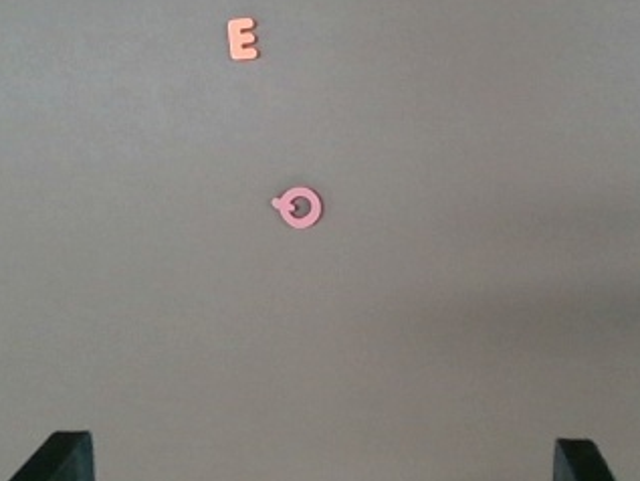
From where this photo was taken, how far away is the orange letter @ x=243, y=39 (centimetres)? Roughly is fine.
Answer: 61
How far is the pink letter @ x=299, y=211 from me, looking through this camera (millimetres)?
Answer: 629
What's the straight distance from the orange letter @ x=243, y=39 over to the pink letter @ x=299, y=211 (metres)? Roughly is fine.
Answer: 0.14
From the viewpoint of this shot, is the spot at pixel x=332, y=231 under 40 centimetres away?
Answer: no
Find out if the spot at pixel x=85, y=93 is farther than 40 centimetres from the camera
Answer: yes
